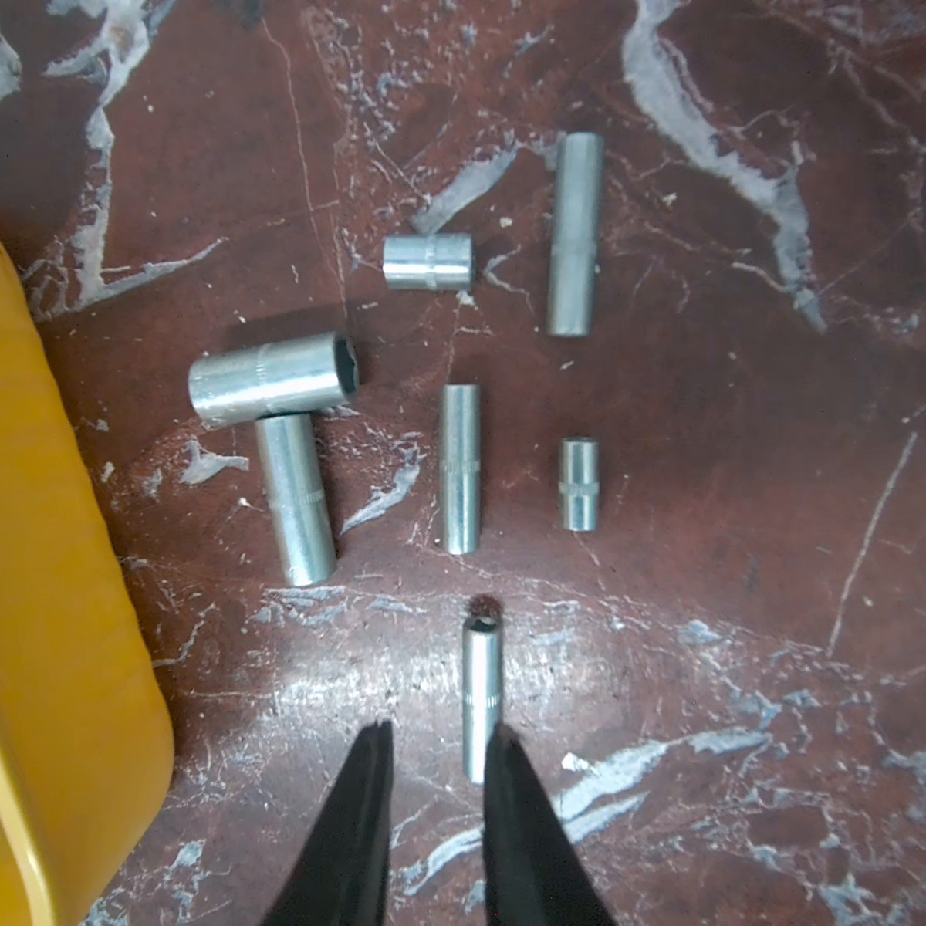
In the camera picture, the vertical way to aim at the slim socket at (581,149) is up.
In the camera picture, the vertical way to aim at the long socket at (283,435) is up.
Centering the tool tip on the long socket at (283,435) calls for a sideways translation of 4.5 cm to the left.
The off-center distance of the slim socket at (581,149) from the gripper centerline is 3.6 cm to the right.
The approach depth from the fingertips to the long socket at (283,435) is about 7.7 cm.
